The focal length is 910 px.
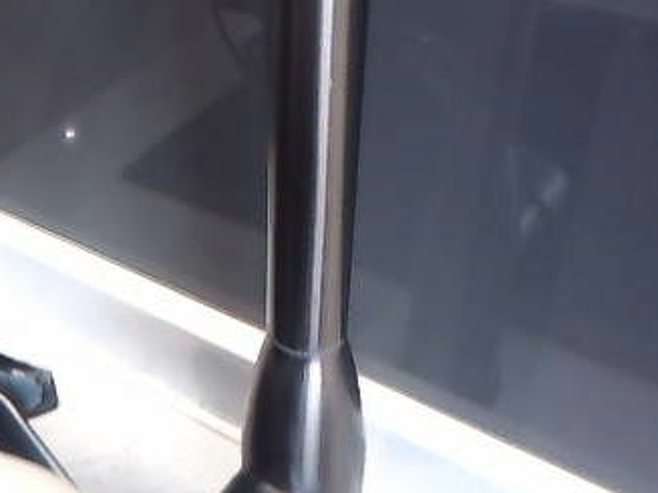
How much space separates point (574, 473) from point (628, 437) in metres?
0.031

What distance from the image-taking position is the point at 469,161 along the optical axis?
0.305 meters

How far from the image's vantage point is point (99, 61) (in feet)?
1.197

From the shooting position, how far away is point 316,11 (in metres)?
0.203

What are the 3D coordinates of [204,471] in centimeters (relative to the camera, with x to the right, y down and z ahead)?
(-5.6, 10.1, 41.5)

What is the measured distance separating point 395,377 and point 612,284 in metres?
0.106

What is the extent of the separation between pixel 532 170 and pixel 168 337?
19.9 cm

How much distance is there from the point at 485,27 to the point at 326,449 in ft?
0.454

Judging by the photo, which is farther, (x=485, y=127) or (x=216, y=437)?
(x=216, y=437)

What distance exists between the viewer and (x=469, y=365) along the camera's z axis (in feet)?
1.165

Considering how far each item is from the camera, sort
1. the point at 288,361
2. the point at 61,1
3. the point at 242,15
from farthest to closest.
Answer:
the point at 61,1 → the point at 242,15 → the point at 288,361

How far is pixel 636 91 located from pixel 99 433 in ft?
0.931

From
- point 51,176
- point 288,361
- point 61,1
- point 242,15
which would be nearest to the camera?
point 288,361

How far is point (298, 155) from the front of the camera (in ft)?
0.753

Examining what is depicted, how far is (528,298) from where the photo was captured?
0.325 metres

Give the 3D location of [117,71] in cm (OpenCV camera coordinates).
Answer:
(-8.6, -7.1, 36.2)

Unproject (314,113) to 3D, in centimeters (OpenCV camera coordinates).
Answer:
(-0.3, -3.2, 22.0)

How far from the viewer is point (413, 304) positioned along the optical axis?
0.353m

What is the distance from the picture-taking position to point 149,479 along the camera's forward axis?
1.344 ft

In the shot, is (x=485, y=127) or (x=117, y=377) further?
(x=117, y=377)

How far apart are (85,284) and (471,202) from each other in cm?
21.0

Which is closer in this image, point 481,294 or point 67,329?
point 481,294

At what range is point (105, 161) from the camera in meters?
0.397
